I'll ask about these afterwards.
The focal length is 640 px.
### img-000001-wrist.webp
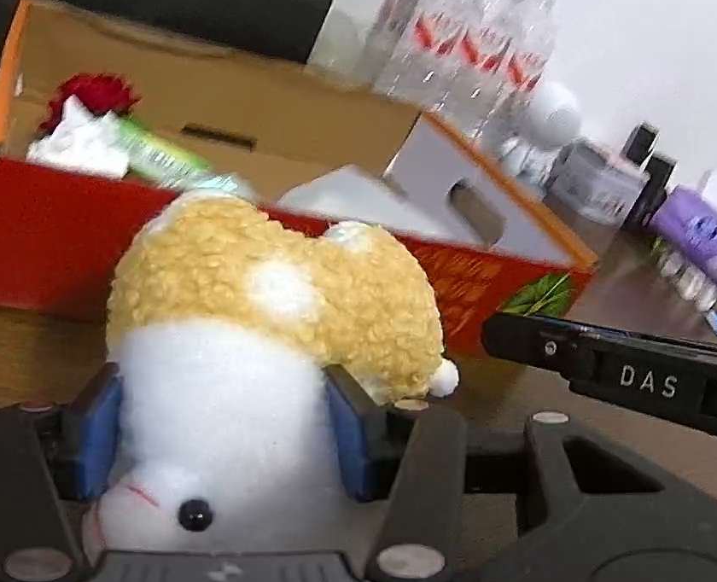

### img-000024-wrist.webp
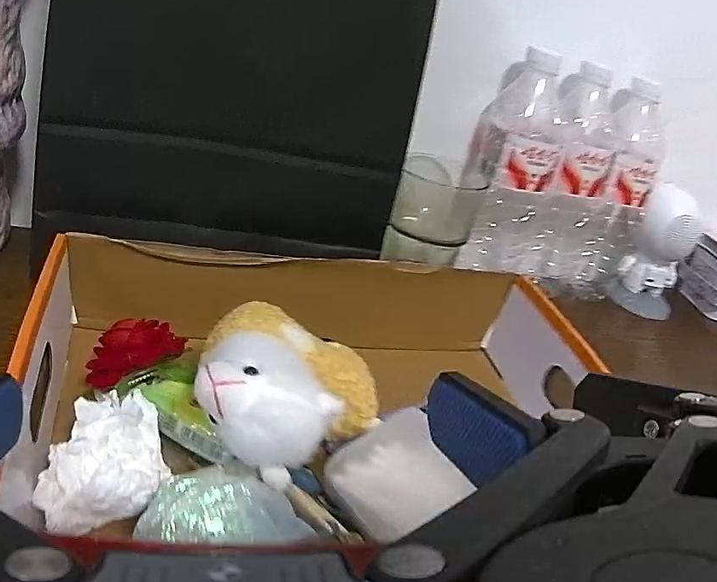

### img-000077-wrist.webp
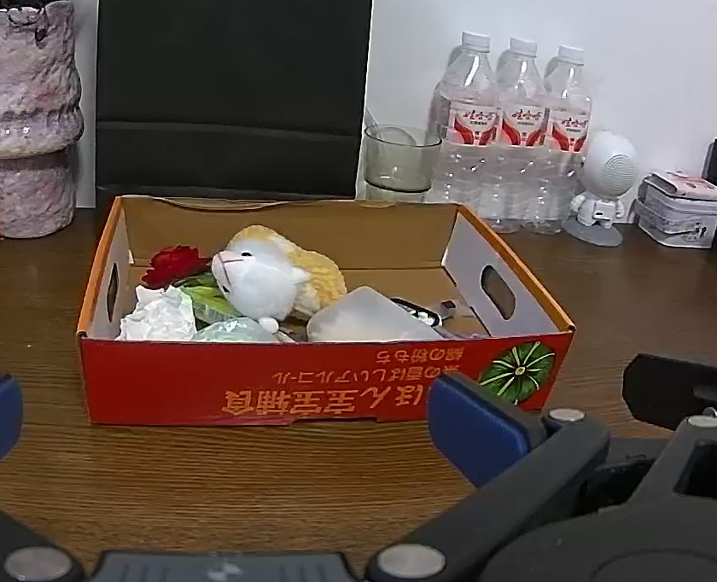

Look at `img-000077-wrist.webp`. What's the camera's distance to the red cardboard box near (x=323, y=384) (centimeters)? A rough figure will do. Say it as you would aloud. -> forty centimetres
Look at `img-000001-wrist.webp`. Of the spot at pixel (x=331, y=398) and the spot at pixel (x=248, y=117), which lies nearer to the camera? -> the spot at pixel (x=331, y=398)
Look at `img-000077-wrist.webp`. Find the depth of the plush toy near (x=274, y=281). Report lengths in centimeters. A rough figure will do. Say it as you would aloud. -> forty-two centimetres
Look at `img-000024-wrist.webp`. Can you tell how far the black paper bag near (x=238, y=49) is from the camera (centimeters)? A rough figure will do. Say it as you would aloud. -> thirty-eight centimetres
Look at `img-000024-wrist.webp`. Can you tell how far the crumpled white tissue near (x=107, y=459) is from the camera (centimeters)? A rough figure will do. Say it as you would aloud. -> twenty-six centimetres
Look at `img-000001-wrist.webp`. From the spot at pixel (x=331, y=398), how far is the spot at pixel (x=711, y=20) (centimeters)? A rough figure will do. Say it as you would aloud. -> ninety-three centimetres
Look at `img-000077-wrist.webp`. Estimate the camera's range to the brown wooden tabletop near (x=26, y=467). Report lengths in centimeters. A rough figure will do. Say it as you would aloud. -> thirty-four centimetres
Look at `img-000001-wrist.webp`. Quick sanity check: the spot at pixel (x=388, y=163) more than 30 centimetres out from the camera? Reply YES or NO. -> YES
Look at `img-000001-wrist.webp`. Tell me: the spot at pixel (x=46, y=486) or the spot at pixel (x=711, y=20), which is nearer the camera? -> the spot at pixel (x=46, y=486)
